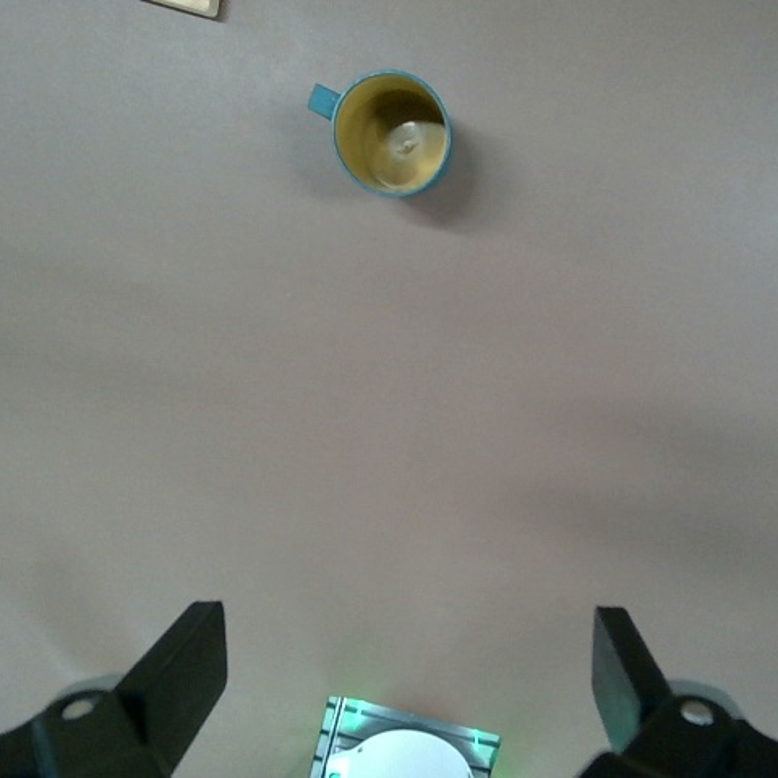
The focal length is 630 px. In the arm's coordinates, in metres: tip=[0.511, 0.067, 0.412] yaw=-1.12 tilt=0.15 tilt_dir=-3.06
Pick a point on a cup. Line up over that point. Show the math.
Cup: pixel (393, 128)
Going straight down, the gripper lands at: (464, 340)
Error right in the image: about -0.056 m
Error up in the image: about 0.177 m
Image right, in the arm's axes = (cos(yaw), sin(yaw)) = (cos(-1.12), sin(-1.12)) = (0.436, -0.900)
Image up, in the arm's axes = (-sin(yaw), cos(yaw)) = (0.900, 0.436)
Move = error right * image right + error up * image up = -0.056 * (0.436, -0.900) + 0.177 * (0.900, 0.436) = (0.135, 0.128) m
Goal = tip + move = (0.511, 0.067) + (0.135, 0.128) = (0.646, 0.195) m
Length of the move = sqrt(0.135^2 + 0.128^2) = 0.186 m
Lined up before the move (within 0.02 m)? 0.186 >= 0.02, so no
